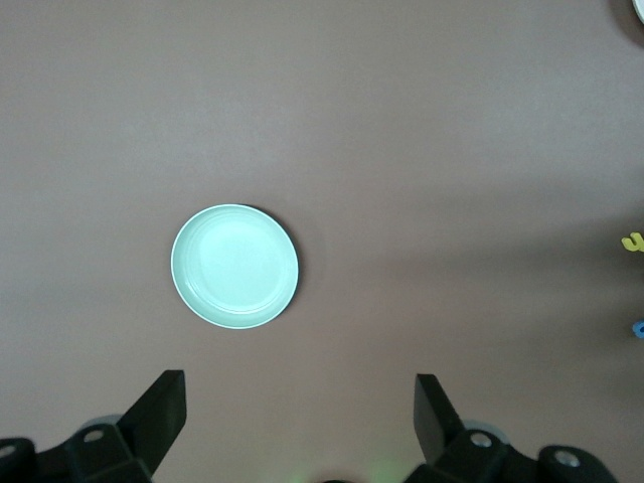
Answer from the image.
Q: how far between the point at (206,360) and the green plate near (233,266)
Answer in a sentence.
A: The point at (206,360) and the green plate near (233,266) are 179 millimetres apart.
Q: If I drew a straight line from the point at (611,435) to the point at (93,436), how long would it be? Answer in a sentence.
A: The point at (611,435) and the point at (93,436) sit about 825 millimetres from each other.
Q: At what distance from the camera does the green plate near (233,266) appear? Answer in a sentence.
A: Measured from the camera, the green plate near (233,266) is 623 millimetres away.
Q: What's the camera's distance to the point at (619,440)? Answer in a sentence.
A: The distance between the camera and the point at (619,440) comes out to 659 millimetres.
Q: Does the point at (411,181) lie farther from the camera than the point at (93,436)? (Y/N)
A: Y
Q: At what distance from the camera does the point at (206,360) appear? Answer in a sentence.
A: In this image, the depth of the point at (206,360) is roughly 665 millimetres.
